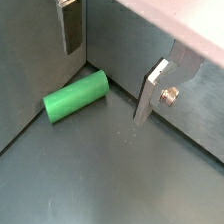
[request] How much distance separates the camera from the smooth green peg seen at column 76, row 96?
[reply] Approximately 23.7 cm
